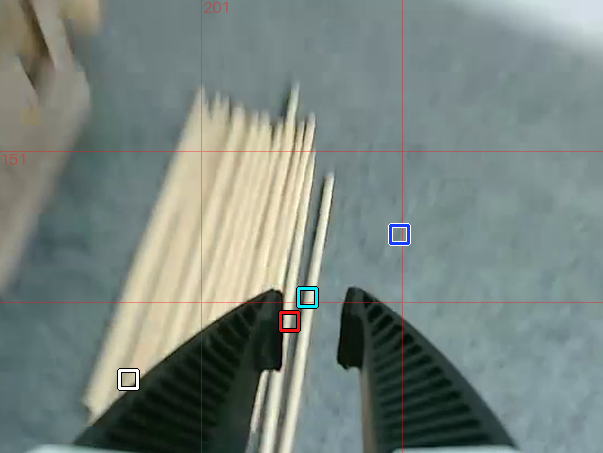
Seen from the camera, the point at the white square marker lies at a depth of 27.2 centimeters.
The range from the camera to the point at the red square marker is 30.2 centimeters.
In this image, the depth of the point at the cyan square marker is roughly 30.9 centimeters.
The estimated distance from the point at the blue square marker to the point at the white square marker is 19.0 centimeters.
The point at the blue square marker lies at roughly 34.1 centimeters from the camera.
